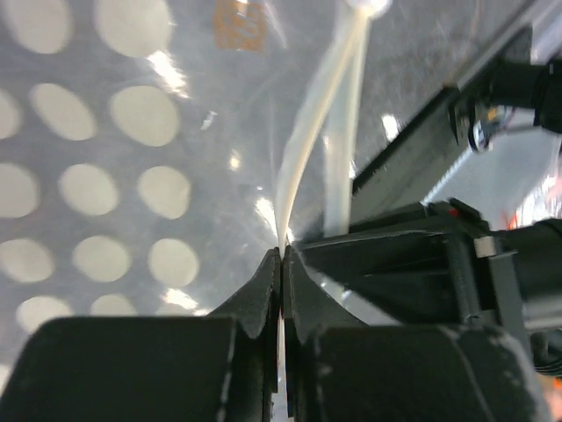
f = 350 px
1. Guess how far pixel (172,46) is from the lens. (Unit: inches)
Maybe 8.7 in.
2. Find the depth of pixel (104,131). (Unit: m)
I'd estimate 0.215 m.
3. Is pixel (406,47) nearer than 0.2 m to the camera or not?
no
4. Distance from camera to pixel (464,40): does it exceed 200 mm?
yes
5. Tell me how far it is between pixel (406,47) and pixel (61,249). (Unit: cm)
Approximately 36.3 cm.
